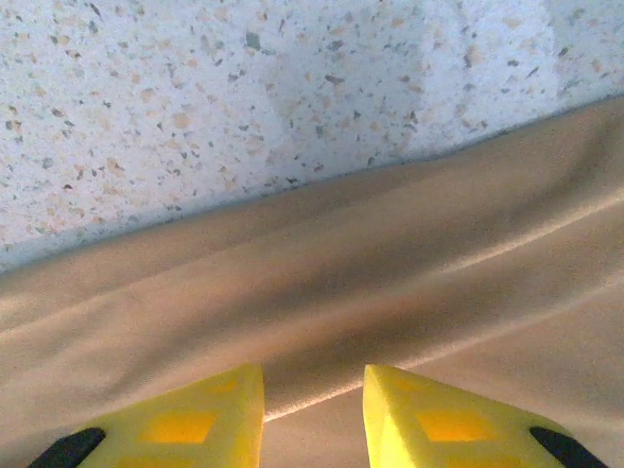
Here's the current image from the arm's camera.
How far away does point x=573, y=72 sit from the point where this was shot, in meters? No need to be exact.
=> 0.09 meters or so.
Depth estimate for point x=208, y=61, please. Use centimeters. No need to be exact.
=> It's 10 centimeters away.
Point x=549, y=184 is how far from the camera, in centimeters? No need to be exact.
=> Depth: 10 centimeters.
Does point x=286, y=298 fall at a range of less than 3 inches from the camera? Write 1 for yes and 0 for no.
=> 0
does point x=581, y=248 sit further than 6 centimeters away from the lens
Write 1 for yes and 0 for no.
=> 1
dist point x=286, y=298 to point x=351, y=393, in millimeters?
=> Roughly 37 millimeters.
